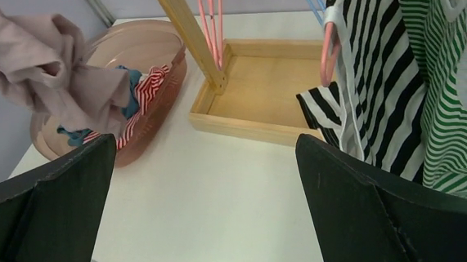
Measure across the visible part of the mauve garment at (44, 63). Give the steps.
True size: about 14.3 cm
Endpoints: (23, 105), (66, 20)
Apparent size = sqrt((66 - 23)^2 + (105 - 20)^2) = 95 px
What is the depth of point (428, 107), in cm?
37.0
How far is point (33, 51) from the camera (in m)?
0.410
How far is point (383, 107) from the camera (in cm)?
43.2
